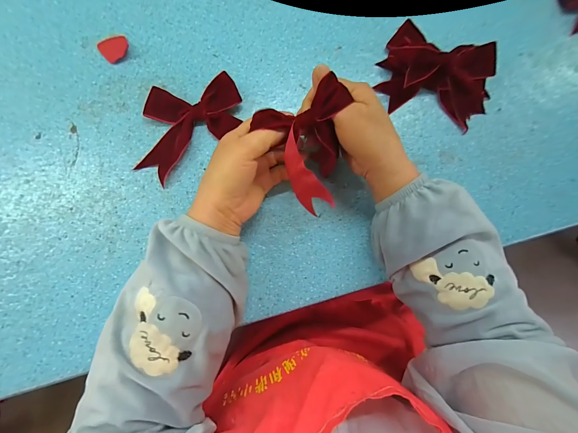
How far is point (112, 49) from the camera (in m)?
0.336
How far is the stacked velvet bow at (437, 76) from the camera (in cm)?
33.9
